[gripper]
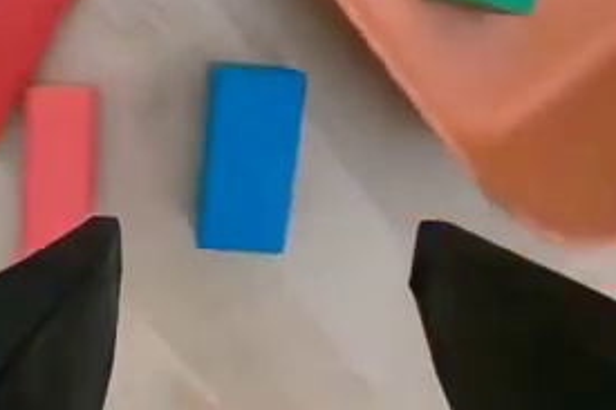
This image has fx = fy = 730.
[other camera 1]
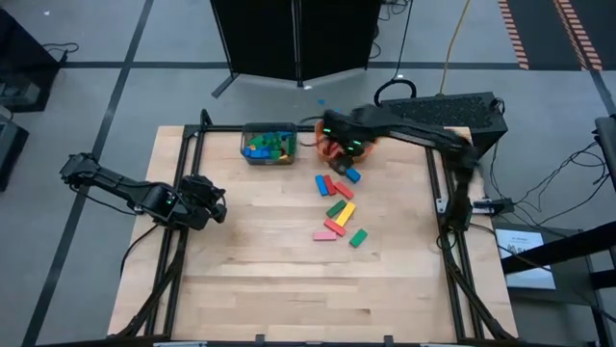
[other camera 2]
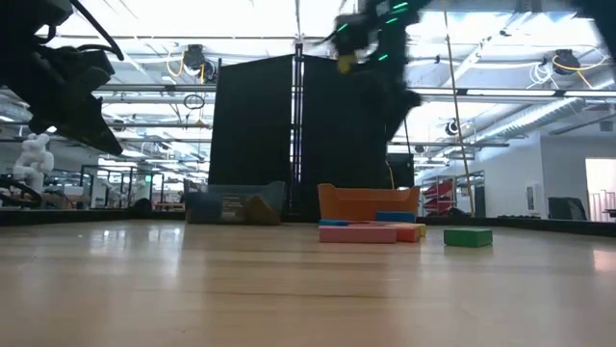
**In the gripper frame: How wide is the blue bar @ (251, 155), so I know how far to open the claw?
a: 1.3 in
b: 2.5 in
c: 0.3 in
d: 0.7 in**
a

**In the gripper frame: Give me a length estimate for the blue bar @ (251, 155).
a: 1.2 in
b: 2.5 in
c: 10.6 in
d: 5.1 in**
b

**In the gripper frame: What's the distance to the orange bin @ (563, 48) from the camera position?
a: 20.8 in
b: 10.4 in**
b

